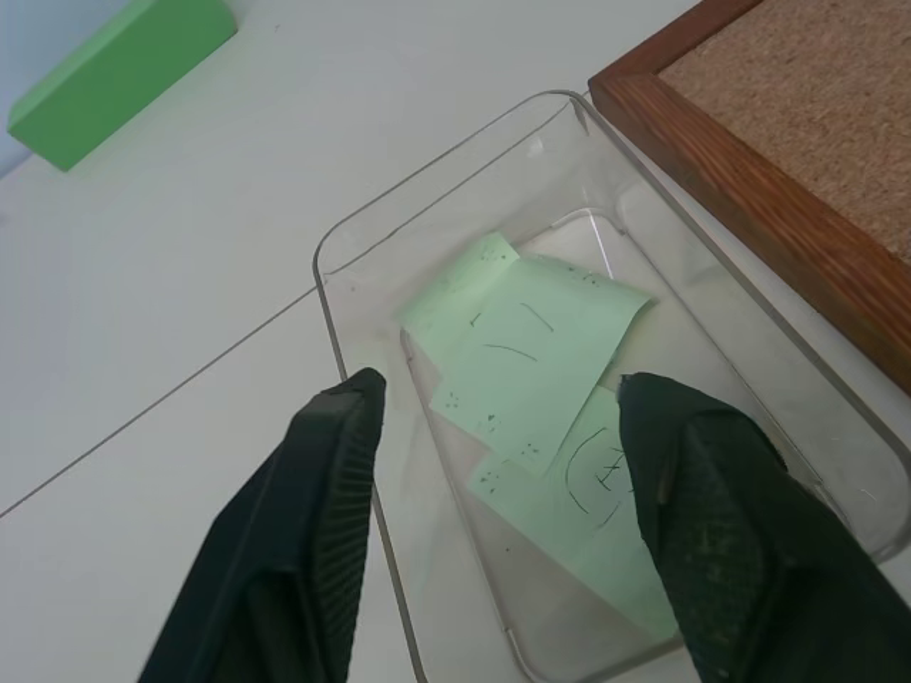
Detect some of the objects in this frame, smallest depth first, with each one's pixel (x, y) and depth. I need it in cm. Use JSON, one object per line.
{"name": "green sticky note", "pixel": [581, 514], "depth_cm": 15.7}
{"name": "wood framed cork board", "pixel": [789, 121], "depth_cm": 18.1}
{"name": "green sticky note", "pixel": [548, 329], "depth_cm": 18.8}
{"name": "green sticky note", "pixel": [440, 318], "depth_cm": 21.2}
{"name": "green rectangular block", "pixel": [148, 46], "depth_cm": 41.4}

